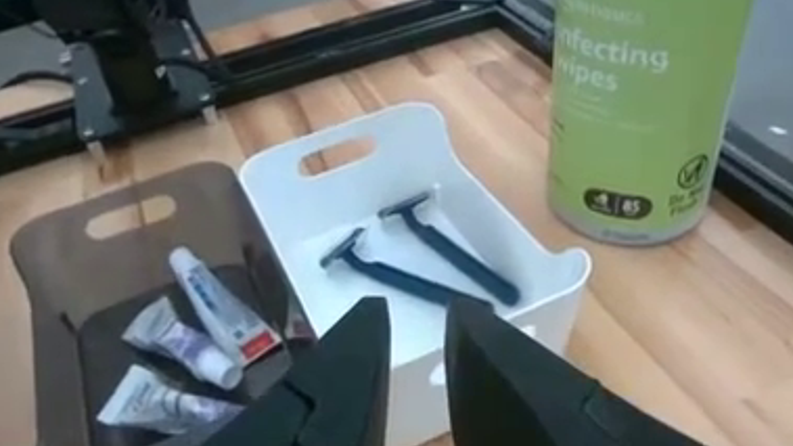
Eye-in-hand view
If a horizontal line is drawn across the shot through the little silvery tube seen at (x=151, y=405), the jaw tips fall above it.
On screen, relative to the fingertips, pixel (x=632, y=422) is lower.
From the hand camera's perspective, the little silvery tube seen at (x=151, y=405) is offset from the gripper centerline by 17.2 centimeters down.
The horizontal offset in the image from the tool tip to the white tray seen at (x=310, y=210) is 4.7 centimeters to the left.
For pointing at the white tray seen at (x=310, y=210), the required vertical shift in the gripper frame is down.
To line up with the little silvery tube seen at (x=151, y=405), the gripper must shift left.
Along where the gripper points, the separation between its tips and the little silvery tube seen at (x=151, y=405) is 20.8 centimeters.
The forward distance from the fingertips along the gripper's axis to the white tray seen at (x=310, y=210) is 33.9 centimeters.
